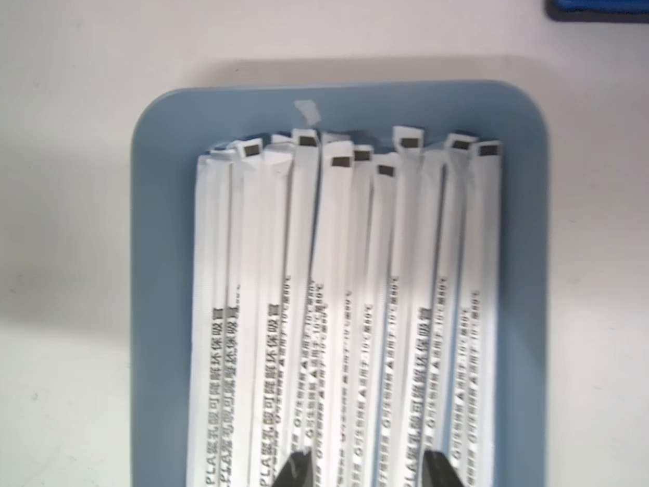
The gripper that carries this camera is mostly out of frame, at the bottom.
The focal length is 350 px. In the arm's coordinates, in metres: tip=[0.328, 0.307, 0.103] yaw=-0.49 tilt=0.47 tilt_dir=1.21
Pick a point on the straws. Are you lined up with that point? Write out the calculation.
Straws: pixel (345, 264)
Spot straight below the gripper: (370, 377)
Offset right in the image ≈ -0.013 m
Offset up in the image ≈ 0.054 m
Image right, in the arm's axes = (cos(yaw), sin(yaw)) = (cos(-0.49), sin(-0.49)) = (0.882, -0.471)
Image up, in the arm's axes = (-sin(yaw), cos(yaw)) = (0.471, 0.882)
Move = offset right × image right + offset up × image up = -0.013 × (0.882, -0.471) + 0.054 × (0.471, 0.882) = (0.014, 0.054) m
Target = tip + move = (0.328, 0.307) + (0.014, 0.054) = (0.342, 0.361) m
Distance to move = √(0.014² + 0.054²) = 0.056 m
Lined up (within 0.02 m)? 0.056 ≥ 0.02, so no
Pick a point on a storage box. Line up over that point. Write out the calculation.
Storage box: pixel (526, 285)
Spot straight below the gripper: (370, 377)
Offset right in the image ≈ 0.072 m
Offset up in the image ≈ 0.045 m
Image right, in the arm's axes = (cos(yaw), sin(yaw)) = (cos(-0.49), sin(-0.49)) = (0.882, -0.471)
Image up, in the arm's axes = (-sin(yaw), cos(yaw)) = (0.471, 0.882)
Move = offset right × image right + offset up × image up = 0.072 × (0.882, -0.471) + 0.045 × (0.471, 0.882) = (0.085, 0.006) m
Target = tip + move = (0.328, 0.307) + (0.085, 0.006) = (0.413, 0.313) m
Distance to move = √(0.085² + 0.006²) = 0.085 m
Lined up before the move (within 0.02 m)? 0.085 ≥ 0.02, so no
